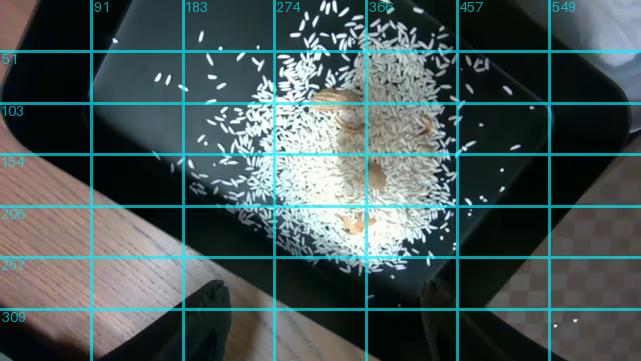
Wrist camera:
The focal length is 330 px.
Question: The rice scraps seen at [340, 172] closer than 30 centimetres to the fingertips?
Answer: Yes

